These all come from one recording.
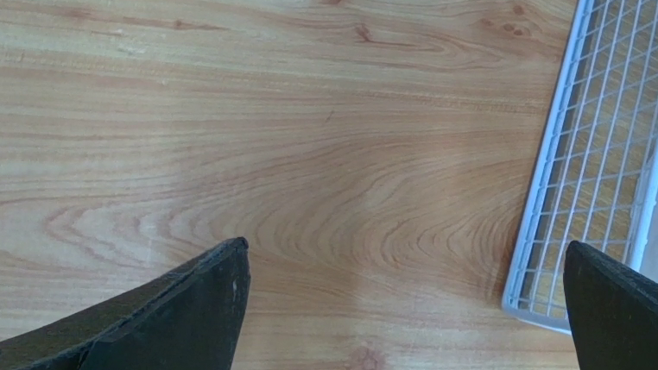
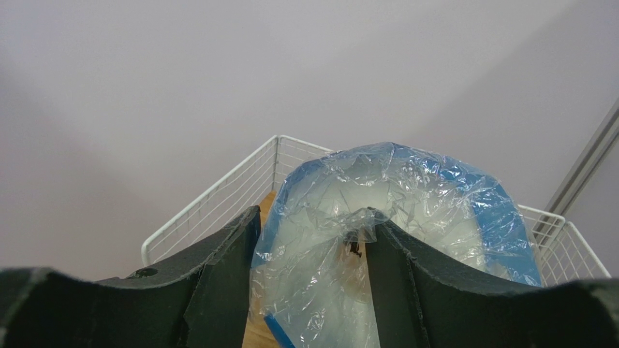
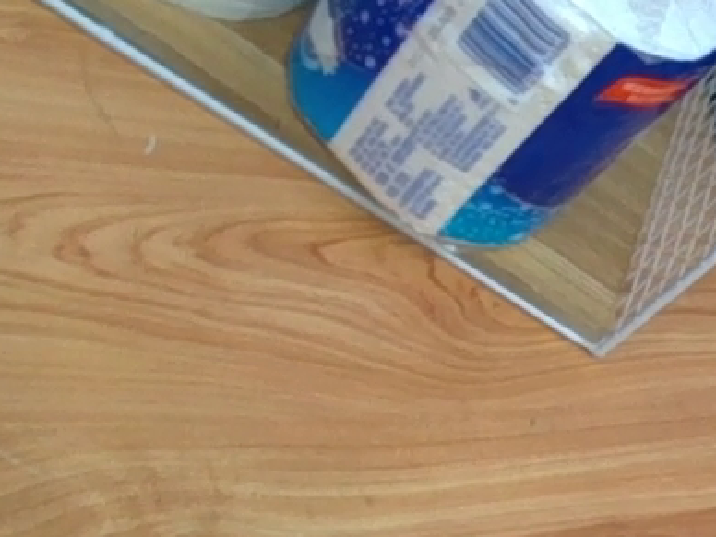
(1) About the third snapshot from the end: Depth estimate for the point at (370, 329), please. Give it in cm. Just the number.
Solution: 23.7
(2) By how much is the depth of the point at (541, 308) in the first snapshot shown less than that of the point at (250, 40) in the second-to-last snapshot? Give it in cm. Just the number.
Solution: 11.1
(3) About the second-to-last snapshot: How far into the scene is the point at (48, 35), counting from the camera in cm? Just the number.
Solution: 29.9
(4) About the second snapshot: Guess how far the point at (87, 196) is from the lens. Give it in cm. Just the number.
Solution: 38.6
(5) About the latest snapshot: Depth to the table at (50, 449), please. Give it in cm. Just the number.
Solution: 34.1
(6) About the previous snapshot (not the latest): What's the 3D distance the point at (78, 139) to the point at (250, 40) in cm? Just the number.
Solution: 22.4
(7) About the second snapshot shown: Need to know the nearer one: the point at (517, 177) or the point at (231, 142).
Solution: point at (231, 142)
